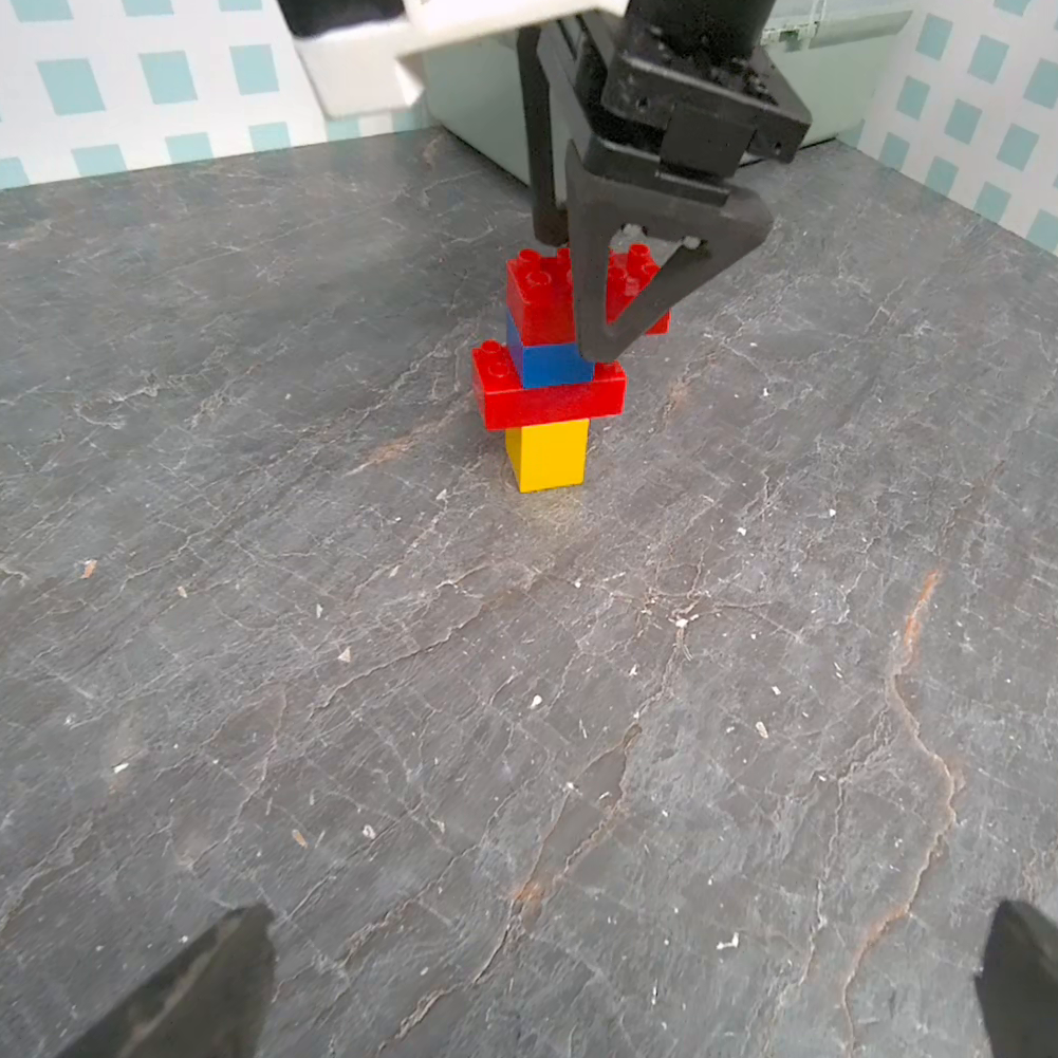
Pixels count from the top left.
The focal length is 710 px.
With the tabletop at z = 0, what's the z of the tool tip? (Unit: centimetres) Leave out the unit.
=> 13.5
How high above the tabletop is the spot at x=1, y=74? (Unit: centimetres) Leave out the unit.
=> 5.5
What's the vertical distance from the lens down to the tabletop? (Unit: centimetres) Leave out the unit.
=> 23.9
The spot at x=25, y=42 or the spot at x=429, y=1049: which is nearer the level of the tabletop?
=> spot at x=429, y=1049
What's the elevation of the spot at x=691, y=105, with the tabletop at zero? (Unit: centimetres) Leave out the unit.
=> 17.6
